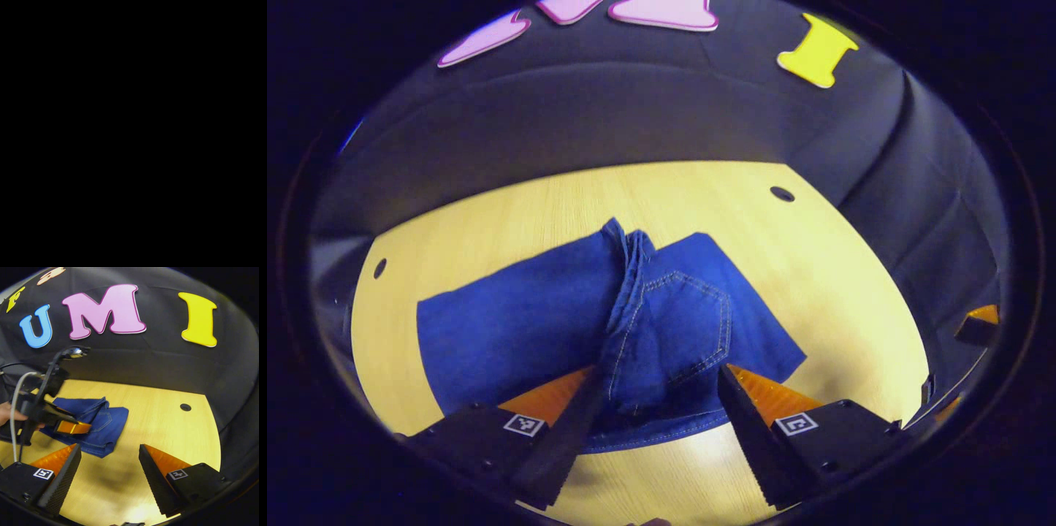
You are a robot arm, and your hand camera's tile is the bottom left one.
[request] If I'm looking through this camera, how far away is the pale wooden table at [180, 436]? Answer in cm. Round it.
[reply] The camera is 36 cm from the pale wooden table at [180, 436].
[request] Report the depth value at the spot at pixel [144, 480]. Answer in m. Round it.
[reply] Roughly 0.23 m.
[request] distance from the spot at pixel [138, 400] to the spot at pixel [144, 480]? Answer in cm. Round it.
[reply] Close to 38 cm.
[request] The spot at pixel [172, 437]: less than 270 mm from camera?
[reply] nope
